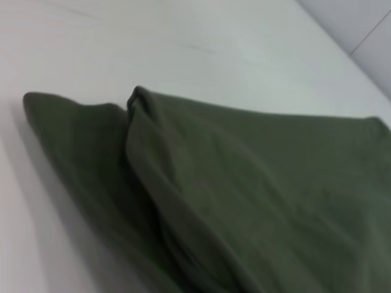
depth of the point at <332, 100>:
678 millimetres
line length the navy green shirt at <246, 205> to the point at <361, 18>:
884 millimetres
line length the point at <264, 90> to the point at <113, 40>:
220 millimetres
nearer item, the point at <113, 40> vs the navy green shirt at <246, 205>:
the navy green shirt at <246, 205>
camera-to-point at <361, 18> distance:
1032 millimetres
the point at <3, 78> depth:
273 millimetres
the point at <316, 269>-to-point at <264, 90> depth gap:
227 millimetres
